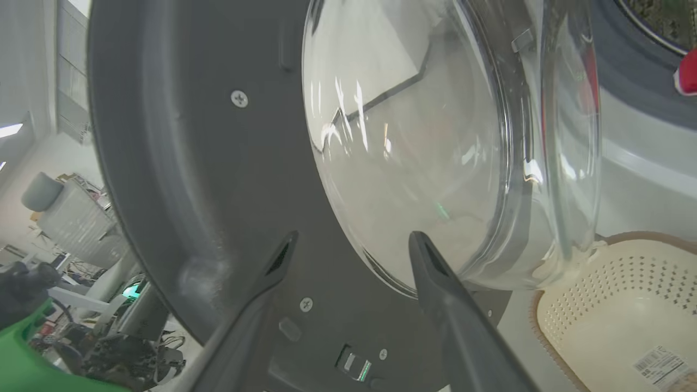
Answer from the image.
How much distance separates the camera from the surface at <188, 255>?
roughly 110 mm
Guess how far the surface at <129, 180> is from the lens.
roughly 106 mm
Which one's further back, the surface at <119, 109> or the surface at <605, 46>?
the surface at <605, 46>
